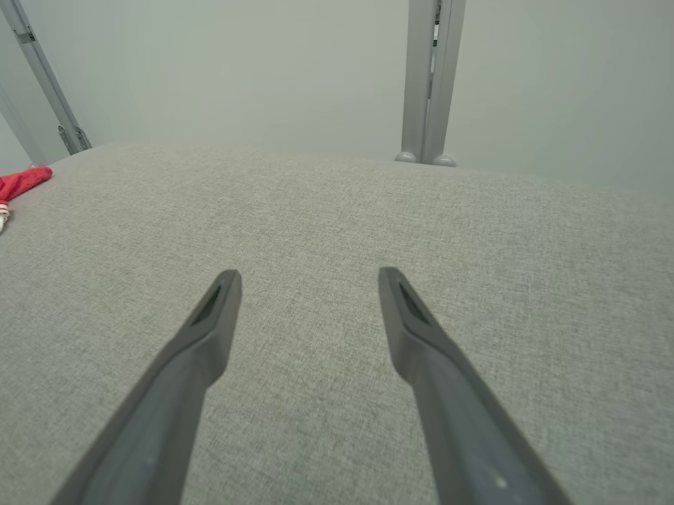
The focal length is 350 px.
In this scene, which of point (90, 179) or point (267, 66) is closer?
point (90, 179)

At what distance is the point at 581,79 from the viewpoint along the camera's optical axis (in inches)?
18.98

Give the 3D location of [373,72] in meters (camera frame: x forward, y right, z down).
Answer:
(0.571, 0.060, -0.294)

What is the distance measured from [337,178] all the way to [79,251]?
8.38 inches

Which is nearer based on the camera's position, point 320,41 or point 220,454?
point 220,454

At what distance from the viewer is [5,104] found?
2.084 ft

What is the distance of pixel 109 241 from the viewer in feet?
0.794

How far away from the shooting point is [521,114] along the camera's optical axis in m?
0.534

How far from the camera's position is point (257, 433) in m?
0.136

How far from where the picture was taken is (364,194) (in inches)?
10.89

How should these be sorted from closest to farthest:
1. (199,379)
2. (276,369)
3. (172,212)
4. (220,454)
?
(199,379) < (220,454) < (276,369) < (172,212)

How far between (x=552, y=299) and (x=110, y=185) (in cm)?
37.1

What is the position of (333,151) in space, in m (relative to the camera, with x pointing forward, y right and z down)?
(0.687, -0.008, -0.199)

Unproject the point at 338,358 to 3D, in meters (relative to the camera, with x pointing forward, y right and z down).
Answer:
(0.160, 0.000, 0.049)

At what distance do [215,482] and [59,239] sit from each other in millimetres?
237

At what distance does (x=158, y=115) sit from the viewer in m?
0.802

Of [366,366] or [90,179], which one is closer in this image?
[366,366]

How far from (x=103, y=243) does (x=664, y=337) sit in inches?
13.01

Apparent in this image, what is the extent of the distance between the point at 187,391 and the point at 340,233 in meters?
0.172

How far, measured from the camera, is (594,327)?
0.554 feet

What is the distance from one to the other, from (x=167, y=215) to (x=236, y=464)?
200mm

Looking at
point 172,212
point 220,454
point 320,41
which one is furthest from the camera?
point 320,41

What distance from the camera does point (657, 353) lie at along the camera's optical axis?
158mm
